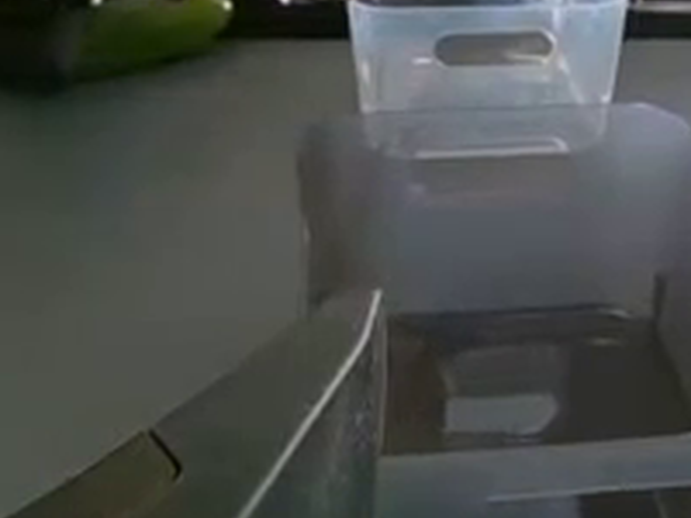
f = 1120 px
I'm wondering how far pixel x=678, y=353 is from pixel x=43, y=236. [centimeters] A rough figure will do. About 28 cm
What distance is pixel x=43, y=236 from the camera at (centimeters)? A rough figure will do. About 51 cm
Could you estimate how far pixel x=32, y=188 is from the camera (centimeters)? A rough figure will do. About 56 cm
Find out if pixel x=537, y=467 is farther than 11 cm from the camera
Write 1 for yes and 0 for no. 1
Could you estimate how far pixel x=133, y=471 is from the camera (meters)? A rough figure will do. About 0.07 m
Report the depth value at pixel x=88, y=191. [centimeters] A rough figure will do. About 55 cm
